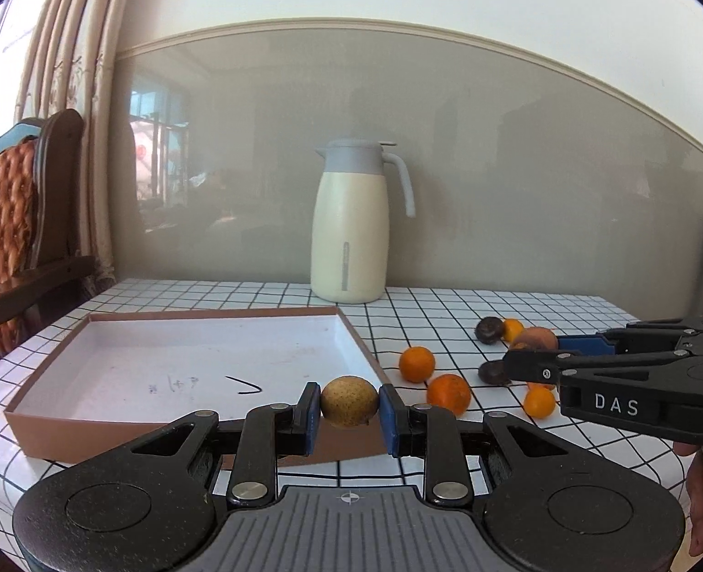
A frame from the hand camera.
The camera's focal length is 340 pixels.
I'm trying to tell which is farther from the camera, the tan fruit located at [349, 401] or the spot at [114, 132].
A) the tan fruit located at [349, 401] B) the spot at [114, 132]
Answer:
B
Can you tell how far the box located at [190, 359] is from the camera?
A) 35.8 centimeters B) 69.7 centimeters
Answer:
A
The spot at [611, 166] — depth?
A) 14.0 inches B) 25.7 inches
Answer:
B
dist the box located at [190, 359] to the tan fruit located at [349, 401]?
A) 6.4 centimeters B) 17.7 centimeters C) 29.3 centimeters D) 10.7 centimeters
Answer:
C
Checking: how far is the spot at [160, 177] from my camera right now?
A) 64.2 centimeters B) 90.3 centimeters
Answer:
A
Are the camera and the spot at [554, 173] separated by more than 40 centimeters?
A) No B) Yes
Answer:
B
